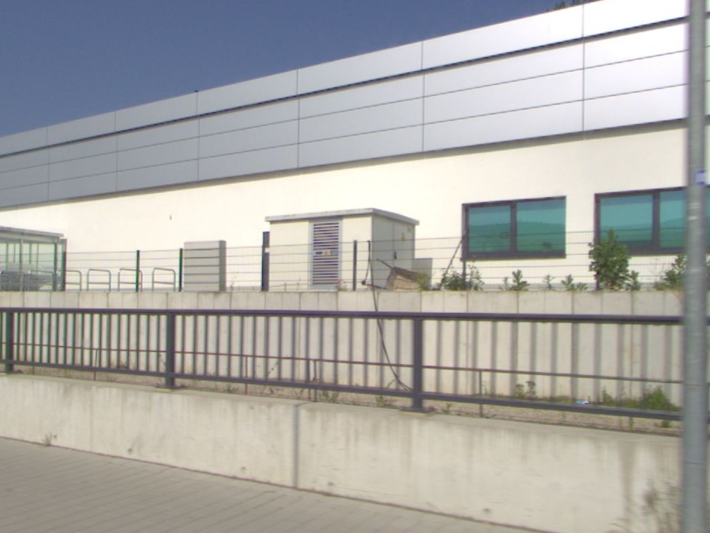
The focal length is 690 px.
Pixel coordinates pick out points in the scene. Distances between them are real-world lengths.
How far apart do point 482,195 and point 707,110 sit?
1495 centimetres

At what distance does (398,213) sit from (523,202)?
350cm

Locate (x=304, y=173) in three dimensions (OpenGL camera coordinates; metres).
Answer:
(-1.61, 2.80, -21.71)

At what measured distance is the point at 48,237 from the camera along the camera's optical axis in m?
26.9

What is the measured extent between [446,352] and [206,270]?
22.0ft

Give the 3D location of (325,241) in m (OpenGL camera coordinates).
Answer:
(-0.76, 0.59, -17.06)

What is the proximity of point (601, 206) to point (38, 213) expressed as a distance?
22383 millimetres

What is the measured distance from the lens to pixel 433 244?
1931cm

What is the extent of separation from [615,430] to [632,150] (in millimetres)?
8942

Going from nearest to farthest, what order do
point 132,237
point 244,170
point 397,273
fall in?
point 397,273, point 244,170, point 132,237

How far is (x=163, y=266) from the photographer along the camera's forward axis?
24.6 metres

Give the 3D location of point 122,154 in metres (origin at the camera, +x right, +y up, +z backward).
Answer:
(-8.82, 4.08, -25.78)

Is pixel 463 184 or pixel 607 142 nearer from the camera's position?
pixel 607 142

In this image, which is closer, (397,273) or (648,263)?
(397,273)

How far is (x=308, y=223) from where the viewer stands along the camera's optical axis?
17.3 metres

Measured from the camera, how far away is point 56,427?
6653 mm

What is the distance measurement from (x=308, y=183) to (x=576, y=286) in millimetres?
9653

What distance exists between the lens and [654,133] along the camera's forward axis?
16.8 metres

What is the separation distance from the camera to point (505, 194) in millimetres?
18424

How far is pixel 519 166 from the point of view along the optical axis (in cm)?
1832

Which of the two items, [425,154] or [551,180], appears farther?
[425,154]

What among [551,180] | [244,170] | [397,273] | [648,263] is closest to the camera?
[397,273]

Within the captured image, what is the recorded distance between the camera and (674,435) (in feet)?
32.1
